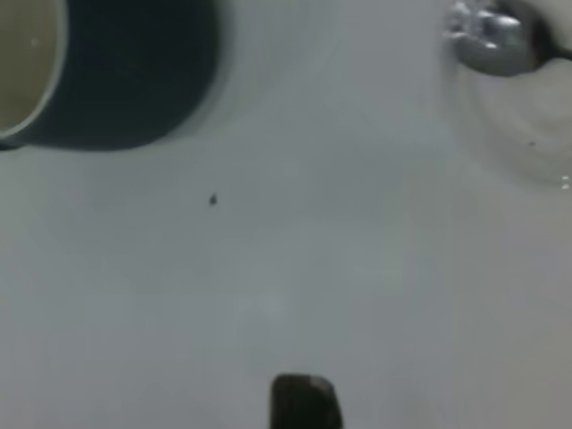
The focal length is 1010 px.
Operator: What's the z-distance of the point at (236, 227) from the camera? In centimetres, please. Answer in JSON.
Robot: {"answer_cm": 41.3}
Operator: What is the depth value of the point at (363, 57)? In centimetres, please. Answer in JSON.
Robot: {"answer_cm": 37.5}
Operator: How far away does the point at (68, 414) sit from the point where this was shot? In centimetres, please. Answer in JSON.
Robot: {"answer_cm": 48.0}
